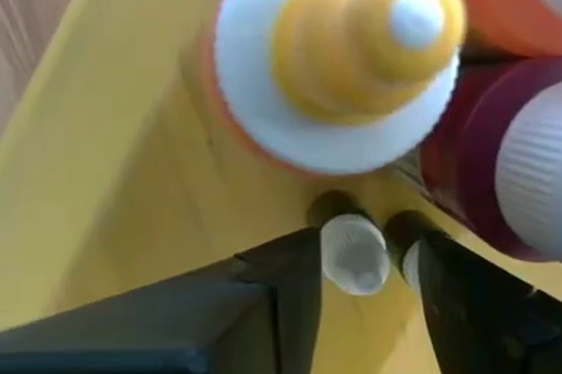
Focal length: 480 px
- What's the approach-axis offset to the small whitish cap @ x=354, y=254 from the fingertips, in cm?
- About 1.1 centimetres.
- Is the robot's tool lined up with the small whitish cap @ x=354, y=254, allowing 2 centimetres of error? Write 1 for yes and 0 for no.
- 1
